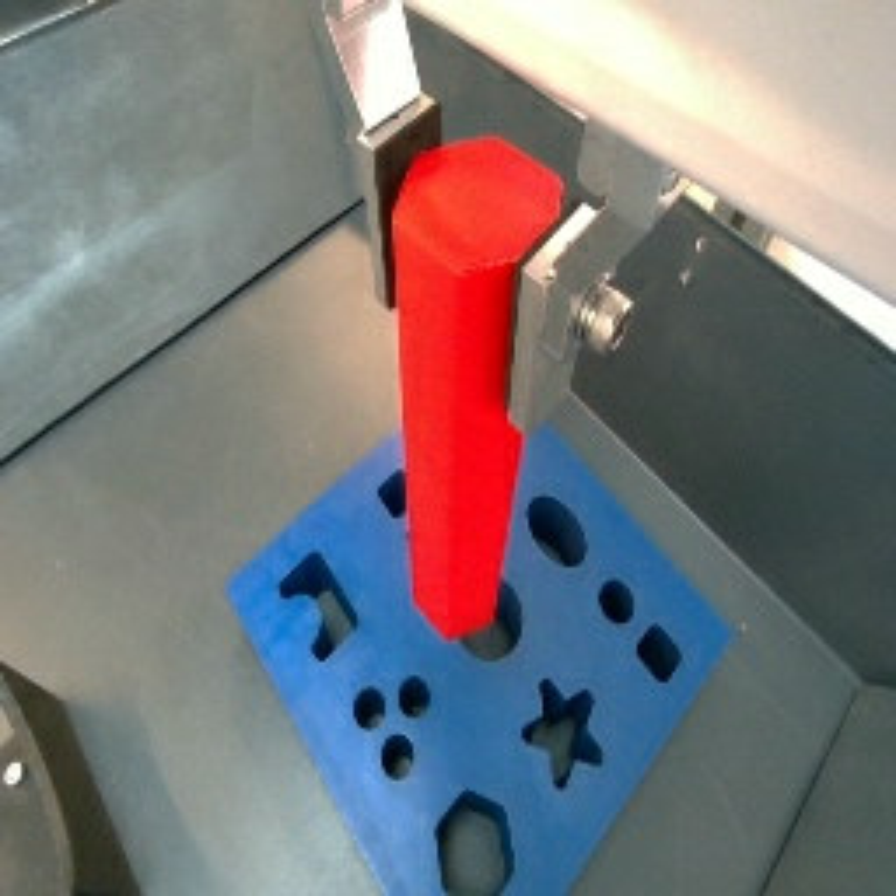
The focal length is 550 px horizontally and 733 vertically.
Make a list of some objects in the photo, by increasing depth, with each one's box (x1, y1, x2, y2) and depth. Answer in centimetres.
1. black plastic part: [0, 665, 140, 896]; 28.1 cm
2. blue shape sorting board: [231, 430, 728, 896]; 33.8 cm

